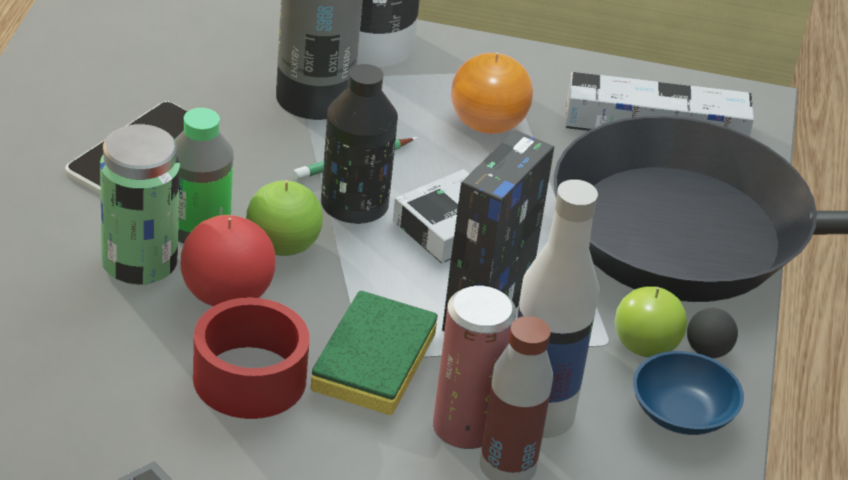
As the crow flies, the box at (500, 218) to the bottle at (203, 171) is 0.3 metres.
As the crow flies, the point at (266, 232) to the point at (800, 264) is 1.5 metres.
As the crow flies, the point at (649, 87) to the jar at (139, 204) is 0.6 metres.
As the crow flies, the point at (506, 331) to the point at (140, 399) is 0.3 metres.
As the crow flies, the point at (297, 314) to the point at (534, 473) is 0.2 metres.
